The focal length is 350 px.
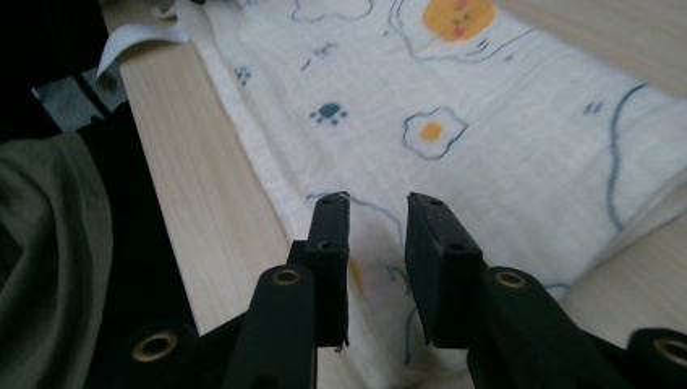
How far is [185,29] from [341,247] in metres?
0.247

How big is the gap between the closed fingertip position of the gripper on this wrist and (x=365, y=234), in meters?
0.024

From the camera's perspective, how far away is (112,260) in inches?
10.08

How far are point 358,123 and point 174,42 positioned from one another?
0.162m

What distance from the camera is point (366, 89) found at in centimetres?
18.4

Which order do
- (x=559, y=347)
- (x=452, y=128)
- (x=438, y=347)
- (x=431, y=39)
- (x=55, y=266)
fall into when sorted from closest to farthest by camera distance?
(x=559, y=347)
(x=438, y=347)
(x=452, y=128)
(x=431, y=39)
(x=55, y=266)

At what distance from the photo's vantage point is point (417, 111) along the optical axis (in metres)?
0.170

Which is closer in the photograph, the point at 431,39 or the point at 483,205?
the point at 483,205

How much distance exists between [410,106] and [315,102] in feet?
0.164

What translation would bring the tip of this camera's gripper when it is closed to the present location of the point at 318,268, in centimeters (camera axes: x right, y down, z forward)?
(-1.4, 0.9, -4.0)

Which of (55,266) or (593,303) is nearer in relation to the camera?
(593,303)

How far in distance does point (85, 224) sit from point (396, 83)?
9.88 inches

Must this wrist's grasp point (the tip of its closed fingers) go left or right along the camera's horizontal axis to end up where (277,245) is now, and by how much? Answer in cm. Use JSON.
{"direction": "left", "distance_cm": 3.5}

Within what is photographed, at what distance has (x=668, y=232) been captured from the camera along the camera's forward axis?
11.9cm

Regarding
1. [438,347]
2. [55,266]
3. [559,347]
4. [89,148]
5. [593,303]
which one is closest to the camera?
[559,347]

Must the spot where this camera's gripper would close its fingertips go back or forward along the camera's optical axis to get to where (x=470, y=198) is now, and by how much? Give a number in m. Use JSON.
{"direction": "forward", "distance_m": 0.027}

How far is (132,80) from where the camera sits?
230 mm

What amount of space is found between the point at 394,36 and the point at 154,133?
0.147 m

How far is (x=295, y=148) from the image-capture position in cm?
17.1

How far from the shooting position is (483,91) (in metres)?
0.169

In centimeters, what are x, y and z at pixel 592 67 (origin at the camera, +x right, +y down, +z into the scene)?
(11.8, -6.0, 16.5)

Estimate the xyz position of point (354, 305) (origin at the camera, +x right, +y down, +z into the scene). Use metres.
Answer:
(0.004, 0.039, 0.125)

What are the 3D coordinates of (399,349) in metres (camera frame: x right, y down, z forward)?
(0.018, 0.050, 0.114)

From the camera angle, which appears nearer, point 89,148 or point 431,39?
point 431,39

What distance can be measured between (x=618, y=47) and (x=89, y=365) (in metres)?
0.338

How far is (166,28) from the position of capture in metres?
0.256

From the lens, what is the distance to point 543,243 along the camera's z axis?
125 millimetres
